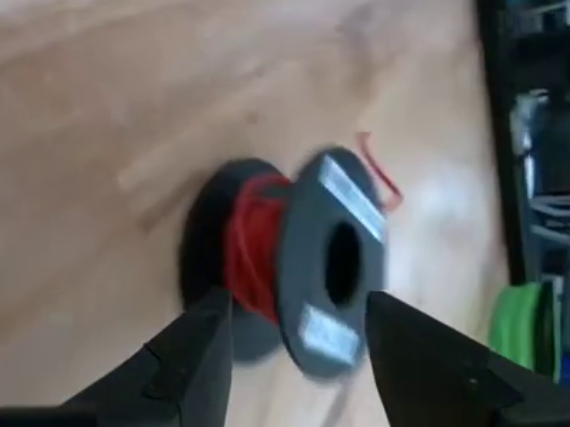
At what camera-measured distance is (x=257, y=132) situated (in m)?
0.155

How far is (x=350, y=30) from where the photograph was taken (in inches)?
8.46

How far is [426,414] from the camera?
0.250ft

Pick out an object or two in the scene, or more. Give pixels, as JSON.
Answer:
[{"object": "red cord", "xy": [253, 242]}]

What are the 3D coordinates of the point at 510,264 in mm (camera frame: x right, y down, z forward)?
(264, 61, 555)

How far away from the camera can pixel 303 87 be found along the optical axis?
18.0 cm

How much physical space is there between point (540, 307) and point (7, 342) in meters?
0.496

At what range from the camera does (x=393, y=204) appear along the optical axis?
0.839 feet

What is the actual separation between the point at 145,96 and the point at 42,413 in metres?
0.096

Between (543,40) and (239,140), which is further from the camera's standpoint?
(543,40)

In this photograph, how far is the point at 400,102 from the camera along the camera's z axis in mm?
266

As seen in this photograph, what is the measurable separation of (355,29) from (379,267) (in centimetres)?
12.4

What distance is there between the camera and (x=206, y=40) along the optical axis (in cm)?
13.5

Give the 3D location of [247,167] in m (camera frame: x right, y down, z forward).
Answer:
(-0.012, -0.014, 0.148)

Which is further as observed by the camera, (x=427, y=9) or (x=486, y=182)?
(x=486, y=182)

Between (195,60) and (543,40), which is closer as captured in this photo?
(195,60)

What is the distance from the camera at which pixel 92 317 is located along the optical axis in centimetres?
10.2
